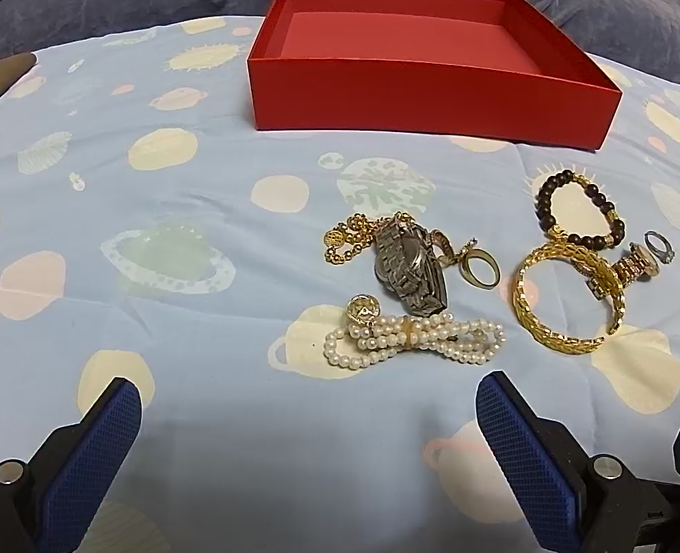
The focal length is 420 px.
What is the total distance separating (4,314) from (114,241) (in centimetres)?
7.2

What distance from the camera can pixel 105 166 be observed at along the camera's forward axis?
0.757 feet

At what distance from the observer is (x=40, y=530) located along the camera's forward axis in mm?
52

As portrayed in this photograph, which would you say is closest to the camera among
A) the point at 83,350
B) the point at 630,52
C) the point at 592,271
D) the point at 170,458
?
the point at 170,458

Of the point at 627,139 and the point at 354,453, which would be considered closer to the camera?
the point at 354,453

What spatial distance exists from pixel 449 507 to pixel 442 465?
16 mm

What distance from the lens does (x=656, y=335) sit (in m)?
0.168

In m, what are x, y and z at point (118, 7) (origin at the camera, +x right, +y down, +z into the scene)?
(-0.471, -0.583, 0.687)

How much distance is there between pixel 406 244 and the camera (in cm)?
18.5

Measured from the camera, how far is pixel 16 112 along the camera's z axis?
28.3cm

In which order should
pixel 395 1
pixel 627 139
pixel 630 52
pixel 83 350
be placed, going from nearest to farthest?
pixel 83 350 → pixel 627 139 → pixel 395 1 → pixel 630 52

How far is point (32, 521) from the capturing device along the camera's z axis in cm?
5.3

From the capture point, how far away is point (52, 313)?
167 mm

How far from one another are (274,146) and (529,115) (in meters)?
0.163

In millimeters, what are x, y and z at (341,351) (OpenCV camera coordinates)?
(1, 29, 164)

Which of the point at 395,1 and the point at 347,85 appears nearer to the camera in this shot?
the point at 347,85

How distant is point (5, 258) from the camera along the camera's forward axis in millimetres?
185

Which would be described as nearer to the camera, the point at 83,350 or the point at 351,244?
the point at 83,350

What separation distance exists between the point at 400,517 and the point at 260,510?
47 millimetres

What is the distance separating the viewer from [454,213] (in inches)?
8.37

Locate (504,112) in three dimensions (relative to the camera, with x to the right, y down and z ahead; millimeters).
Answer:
(104, -101, 237)

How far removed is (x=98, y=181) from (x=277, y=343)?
0.158 metres

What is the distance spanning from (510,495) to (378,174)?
0.172m
